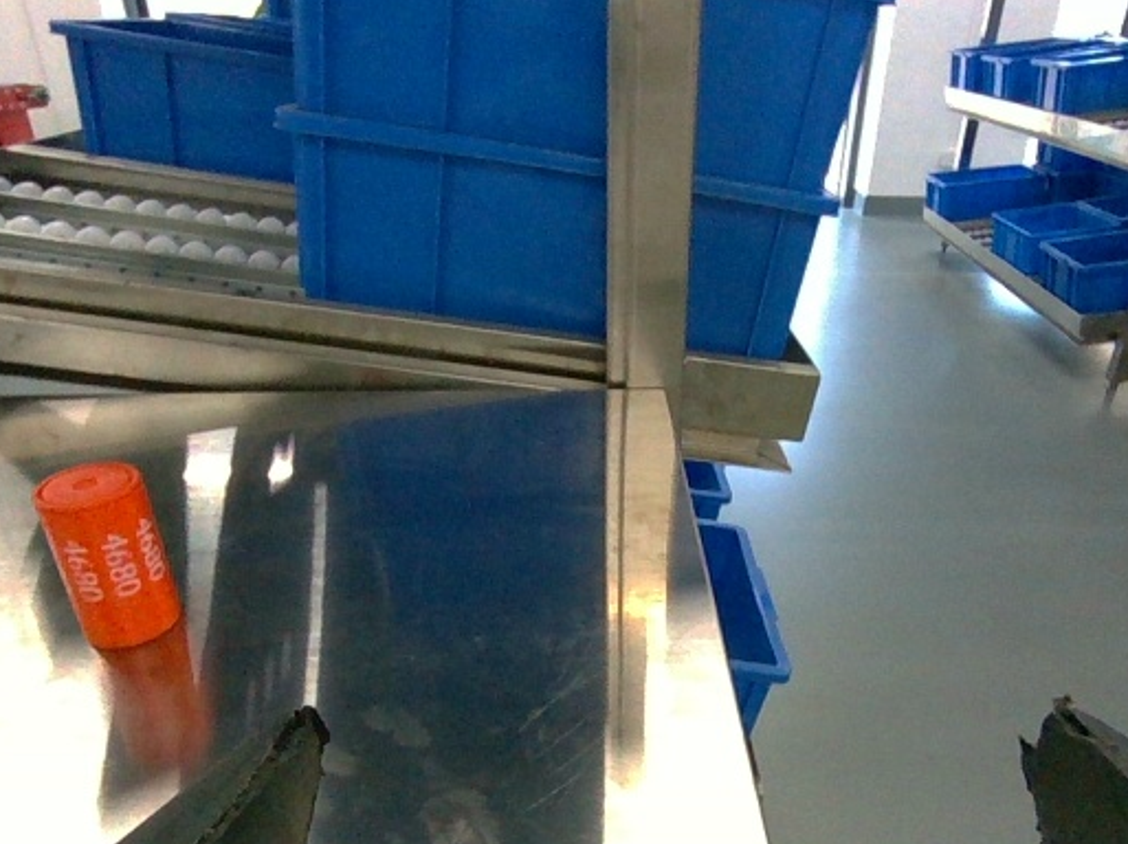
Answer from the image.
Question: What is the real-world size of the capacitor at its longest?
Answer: 9.3 cm

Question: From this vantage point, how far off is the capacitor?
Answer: 41.9 cm

